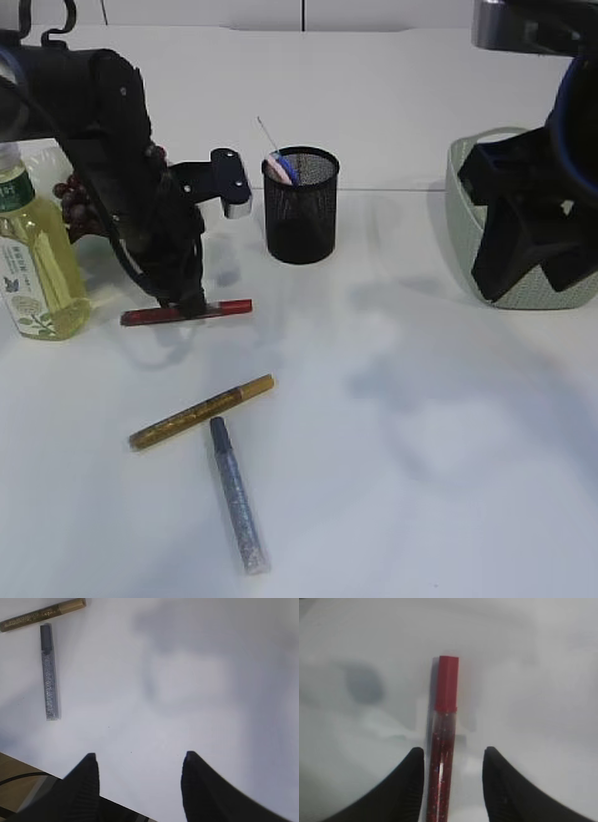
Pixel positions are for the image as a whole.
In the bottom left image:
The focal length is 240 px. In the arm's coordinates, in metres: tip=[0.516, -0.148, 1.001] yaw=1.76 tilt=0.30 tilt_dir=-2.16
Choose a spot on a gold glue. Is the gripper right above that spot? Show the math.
Gold glue: pixel (42, 614)
Going straight down, the gripper lands at: (170, 693)
Error right in the image ≈ -0.173 m
Error up in the image ≈ 0.101 m
Image right, in the arm's axes = (cos(yaw), sin(yaw)) = (cos(1.76), sin(1.76)) = (-0.188, 0.982)
Image up, in the arm's axes = (-sin(yaw), cos(yaw)) = (-0.982, -0.188)
Move = error right × image right + error up × image up = -0.173 × (-0.188, 0.982) + 0.101 × (-0.982, -0.188) = (-0.067, -0.189) m
Target = tip + move = (0.516, -0.148) + (-0.067, -0.189) = (0.449, -0.337) m
Distance to move = √((-0.067)² + (-0.189)²) = 0.201 m
Lined up (within 0.02 m)? 0.201 ≥ 0.02, so no
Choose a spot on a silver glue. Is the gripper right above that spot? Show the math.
Silver glue: pixel (48, 672)
Going straight down, the gripper lands at: (170, 693)
Error right in the image ≈ -0.167 m
Error up in the image ≈ 0.025 m
Image right, in the arm's axes = (cos(yaw), sin(yaw)) = (cos(1.76), sin(1.76)) = (-0.188, 0.982)
Image up, in the arm's axes = (-sin(yaw), cos(yaw)) = (-0.982, -0.188)
Move = error right × image right + error up × image up = -0.167 × (-0.188, 0.982) + 0.025 × (-0.982, -0.188) = (0.007, -0.169) m
Target = tip + move = (0.516, -0.148) + (0.007, -0.169) = (0.523, -0.317) m
Distance to move = √(0.007² + (-0.169)²) = 0.169 m
Lined up (within 0.02 m)? 0.169 ≥ 0.02, so no
